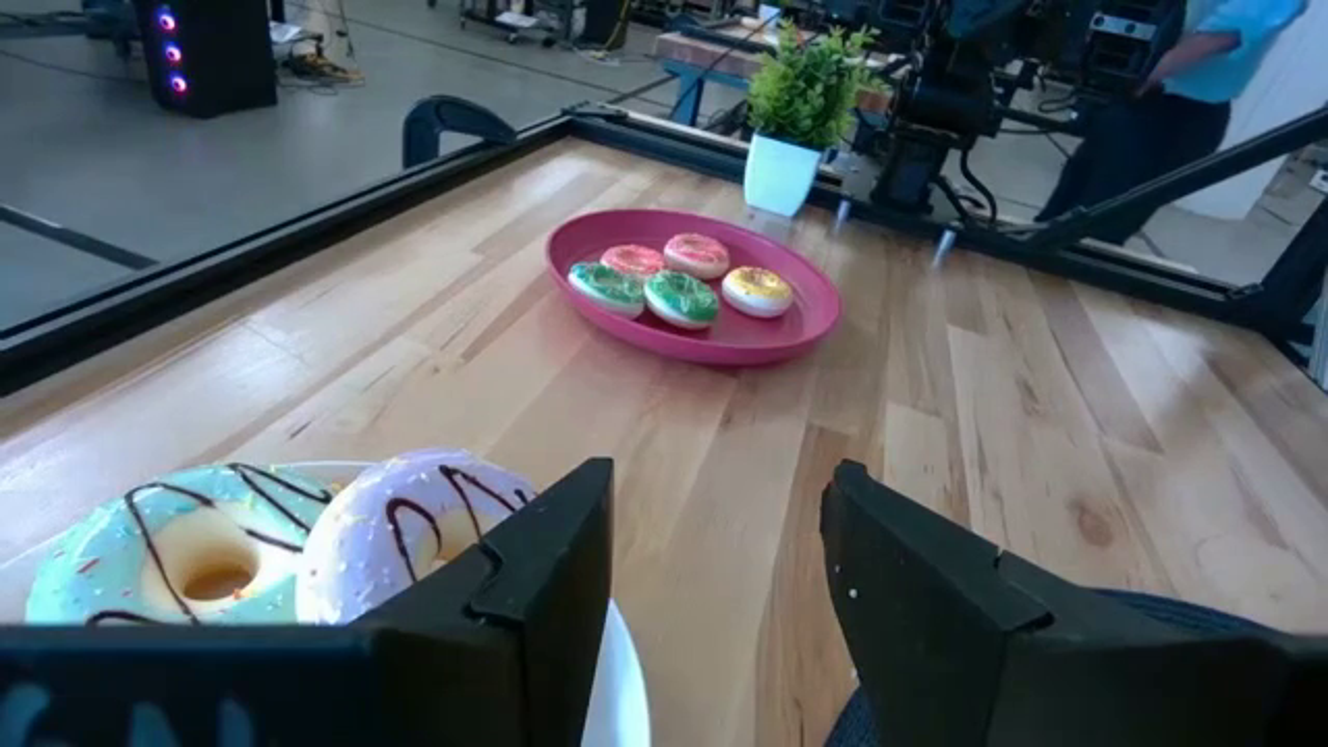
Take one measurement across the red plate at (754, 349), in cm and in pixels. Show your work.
True size ≈ 19.5 cm
Edge pixels: (548, 252), (832, 323)
Size in pixels = sqrt((832 - 548)^2 + (323 - 252)^2) = 293 px
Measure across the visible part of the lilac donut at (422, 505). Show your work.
True size ≈ 4.8 cm
Edge pixels: (297, 584), (490, 462)
Size in pixels = sqrt((490 - 297)^2 + (584 - 462)^2) = 228 px
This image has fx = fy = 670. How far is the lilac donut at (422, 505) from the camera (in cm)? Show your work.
Depth = focal length * true size / size in pixels = 670 * 4.8 / 228 = 14.1 cm
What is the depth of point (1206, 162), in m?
0.604
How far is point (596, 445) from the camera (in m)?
0.321
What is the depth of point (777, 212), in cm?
66.9
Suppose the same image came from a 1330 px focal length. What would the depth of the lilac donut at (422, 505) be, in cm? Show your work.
Depth = focal length * true size / size in pixels = 1330 * 4.8 / 228 = 28.0 cm
